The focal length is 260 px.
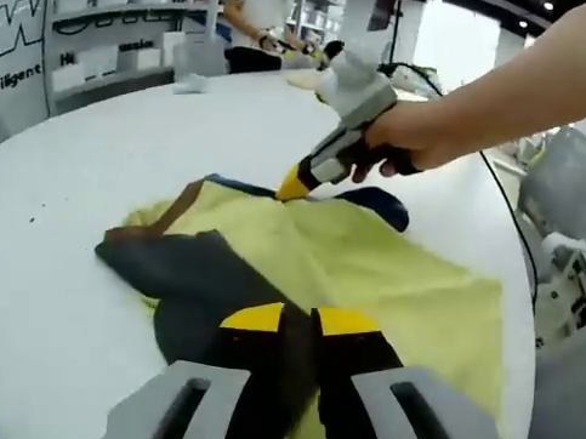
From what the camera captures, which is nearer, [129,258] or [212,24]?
[129,258]

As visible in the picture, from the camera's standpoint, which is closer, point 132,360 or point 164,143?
point 132,360

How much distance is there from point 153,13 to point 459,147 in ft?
9.363

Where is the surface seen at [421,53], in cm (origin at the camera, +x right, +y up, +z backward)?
(271.0, 343.0, -408.7)

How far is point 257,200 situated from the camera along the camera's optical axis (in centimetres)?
29.5

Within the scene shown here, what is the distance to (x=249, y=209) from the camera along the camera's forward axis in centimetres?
27.8

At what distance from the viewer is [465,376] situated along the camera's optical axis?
6.06 inches

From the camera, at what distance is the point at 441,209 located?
1.176 ft

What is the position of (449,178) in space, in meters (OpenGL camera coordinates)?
(0.320, 0.076, -0.452)

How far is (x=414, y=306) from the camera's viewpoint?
0.212 meters

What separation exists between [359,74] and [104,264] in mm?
312

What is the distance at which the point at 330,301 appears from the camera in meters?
0.207

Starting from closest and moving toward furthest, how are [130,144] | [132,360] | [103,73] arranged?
[132,360] < [130,144] < [103,73]

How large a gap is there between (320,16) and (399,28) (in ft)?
7.532

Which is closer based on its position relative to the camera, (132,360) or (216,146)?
(132,360)

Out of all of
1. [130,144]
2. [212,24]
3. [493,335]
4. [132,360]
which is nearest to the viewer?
[132,360]

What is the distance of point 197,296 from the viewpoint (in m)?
0.177

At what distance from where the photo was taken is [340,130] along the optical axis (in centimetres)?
27.0

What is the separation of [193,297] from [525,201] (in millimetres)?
1339

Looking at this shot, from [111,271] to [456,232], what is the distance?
42.7 centimetres

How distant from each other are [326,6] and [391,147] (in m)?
4.916

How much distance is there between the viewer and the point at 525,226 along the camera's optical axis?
0.790 m

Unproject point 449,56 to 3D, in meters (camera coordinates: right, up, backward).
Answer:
(3.275, 3.327, -3.822)
